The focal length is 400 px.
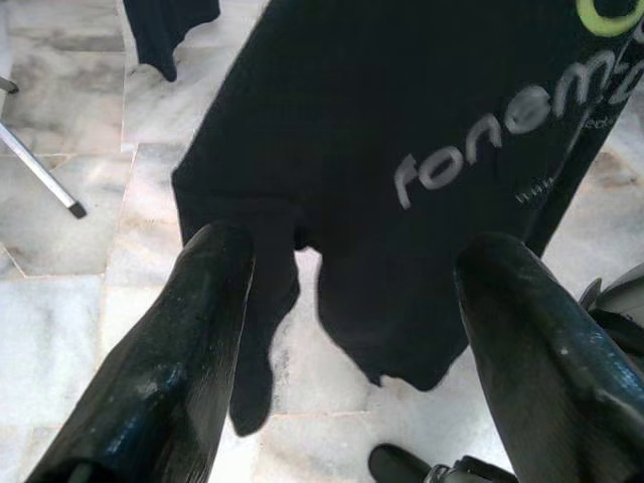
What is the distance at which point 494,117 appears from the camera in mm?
223

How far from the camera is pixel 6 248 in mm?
824

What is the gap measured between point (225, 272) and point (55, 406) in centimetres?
82.6

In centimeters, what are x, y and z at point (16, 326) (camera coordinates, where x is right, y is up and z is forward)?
(-58.8, -15.8, 75.8)

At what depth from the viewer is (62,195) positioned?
0.813m

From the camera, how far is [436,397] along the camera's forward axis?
0.682 meters

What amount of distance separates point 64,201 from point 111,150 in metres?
0.165

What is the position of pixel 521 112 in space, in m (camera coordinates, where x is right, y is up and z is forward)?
(0.109, 0.073, 0.226)

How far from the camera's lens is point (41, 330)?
2.475 feet

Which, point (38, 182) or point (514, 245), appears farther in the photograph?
point (38, 182)

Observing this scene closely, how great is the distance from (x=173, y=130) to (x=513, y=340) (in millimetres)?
979

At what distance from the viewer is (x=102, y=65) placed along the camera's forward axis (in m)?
1.015

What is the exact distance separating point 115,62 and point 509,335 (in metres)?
1.201

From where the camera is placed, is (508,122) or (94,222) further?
(94,222)

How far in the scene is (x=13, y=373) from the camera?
0.723 m

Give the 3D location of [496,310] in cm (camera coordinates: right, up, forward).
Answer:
(3.4, -1.3, 8.1)

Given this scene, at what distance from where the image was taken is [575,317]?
65 millimetres

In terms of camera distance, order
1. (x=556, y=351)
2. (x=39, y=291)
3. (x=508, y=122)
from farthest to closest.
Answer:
(x=39, y=291) > (x=508, y=122) > (x=556, y=351)

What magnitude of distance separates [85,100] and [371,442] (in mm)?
995

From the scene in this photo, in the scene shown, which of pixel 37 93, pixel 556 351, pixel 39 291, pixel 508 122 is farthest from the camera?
pixel 37 93

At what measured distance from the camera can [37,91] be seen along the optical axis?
3.255 ft

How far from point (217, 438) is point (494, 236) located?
0.074 m
